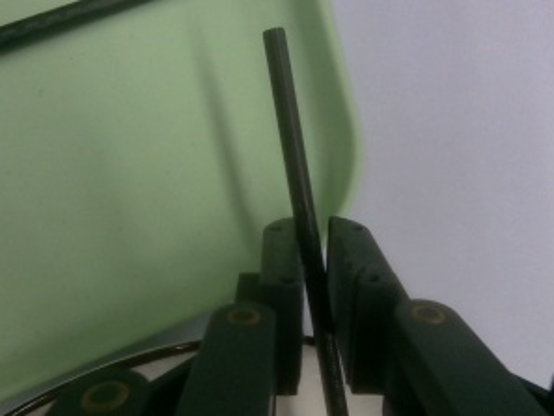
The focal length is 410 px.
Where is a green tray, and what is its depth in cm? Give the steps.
Location: (84, 183)
Opposite edges: (41, 44), (144, 336)
Apparent size = √((144 - 41)² + (336 - 44)²) = 310 px
Real size ≈ 8.0 cm
Distance = focal length · real size / apparent size = 410 · 8.0 / 310 = 10.6 cm
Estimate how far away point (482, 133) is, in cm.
15.2
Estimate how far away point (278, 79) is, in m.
0.085
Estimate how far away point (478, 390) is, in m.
0.051
